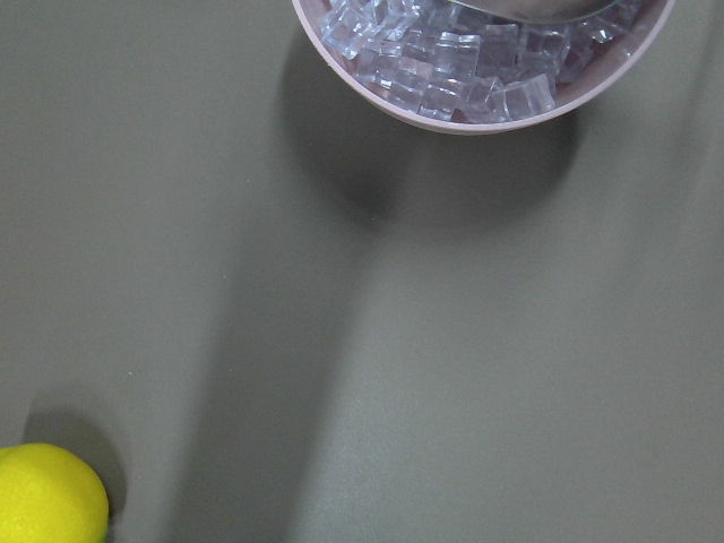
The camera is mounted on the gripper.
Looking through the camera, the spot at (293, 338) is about 0.361 m away.
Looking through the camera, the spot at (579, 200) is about 0.348 m away.
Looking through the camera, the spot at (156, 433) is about 0.368 m away.
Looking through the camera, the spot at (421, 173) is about 0.354 m away.
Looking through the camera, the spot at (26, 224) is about 0.371 m away.
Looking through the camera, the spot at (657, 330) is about 0.347 m away.
